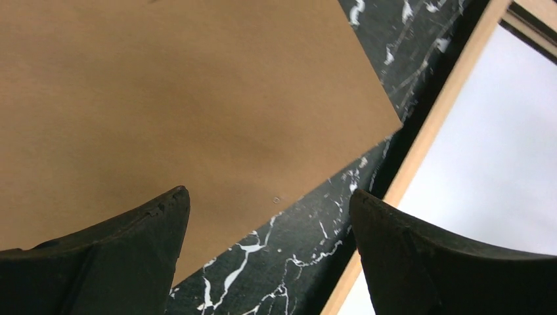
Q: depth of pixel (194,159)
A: roughly 8.1 in
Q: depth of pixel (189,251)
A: roughly 8.8 in
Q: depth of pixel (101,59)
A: roughly 7.1 in
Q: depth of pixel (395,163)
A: roughly 9.1 in
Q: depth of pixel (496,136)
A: roughly 9.7 in
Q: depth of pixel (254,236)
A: roughly 9.2 in
